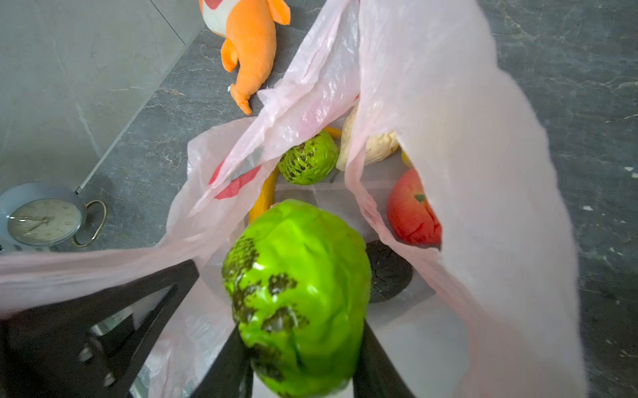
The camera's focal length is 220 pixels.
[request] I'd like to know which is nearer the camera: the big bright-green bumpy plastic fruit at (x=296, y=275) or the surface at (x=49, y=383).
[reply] the big bright-green bumpy plastic fruit at (x=296, y=275)
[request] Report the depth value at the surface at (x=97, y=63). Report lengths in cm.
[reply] Maybe 41.2 centimetres.
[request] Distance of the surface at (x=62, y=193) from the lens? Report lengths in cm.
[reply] Close to 32.9 centimetres.
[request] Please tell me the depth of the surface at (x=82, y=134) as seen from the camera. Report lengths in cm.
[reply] Around 44.1 centimetres.
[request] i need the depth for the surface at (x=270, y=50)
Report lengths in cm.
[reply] Estimated at 33.0 centimetres.
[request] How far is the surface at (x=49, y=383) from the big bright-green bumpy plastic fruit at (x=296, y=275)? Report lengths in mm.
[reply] ~119 millimetres
